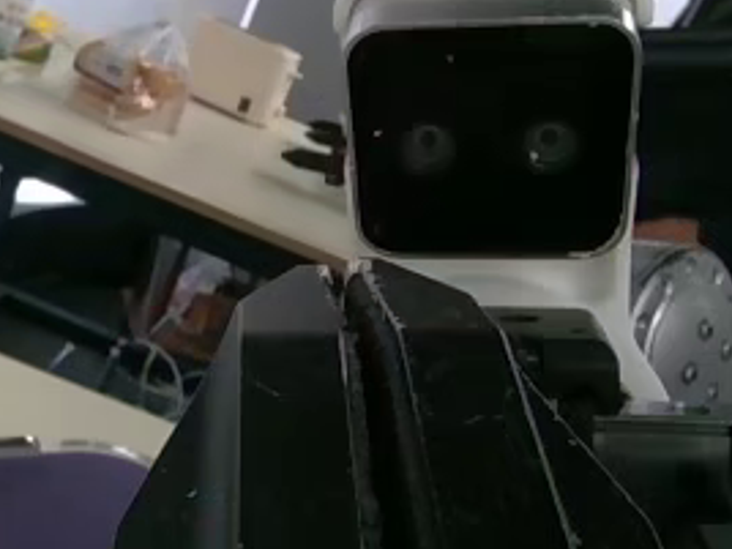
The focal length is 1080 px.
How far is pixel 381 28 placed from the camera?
0.160m

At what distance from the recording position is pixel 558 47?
160 mm

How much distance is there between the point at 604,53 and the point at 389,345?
0.098 meters

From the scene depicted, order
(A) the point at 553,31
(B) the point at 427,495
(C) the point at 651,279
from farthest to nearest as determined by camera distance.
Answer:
(C) the point at 651,279 > (A) the point at 553,31 > (B) the point at 427,495

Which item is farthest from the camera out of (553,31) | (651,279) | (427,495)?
(651,279)

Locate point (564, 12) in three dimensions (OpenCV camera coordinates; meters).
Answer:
(0.029, -0.038, 0.159)

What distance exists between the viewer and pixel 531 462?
0.068 m

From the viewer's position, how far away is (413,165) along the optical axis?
0.561 ft

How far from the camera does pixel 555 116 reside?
0.165 metres

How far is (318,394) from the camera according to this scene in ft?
0.237

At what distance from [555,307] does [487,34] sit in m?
0.048

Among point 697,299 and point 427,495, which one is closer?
point 427,495

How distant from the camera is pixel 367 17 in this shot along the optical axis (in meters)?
0.161

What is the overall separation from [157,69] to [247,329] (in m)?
1.407

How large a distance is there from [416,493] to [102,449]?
0.382 m

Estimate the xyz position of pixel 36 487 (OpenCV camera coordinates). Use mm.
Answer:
(-128, 83, 409)

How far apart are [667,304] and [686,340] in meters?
0.011

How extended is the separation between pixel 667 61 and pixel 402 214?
4.7cm

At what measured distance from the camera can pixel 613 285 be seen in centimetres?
18.5

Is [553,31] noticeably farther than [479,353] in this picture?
Yes

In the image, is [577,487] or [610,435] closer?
[577,487]

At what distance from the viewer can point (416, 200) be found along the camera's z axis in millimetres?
174

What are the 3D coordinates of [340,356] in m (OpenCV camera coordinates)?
(-0.002, 0.006, 0.077)
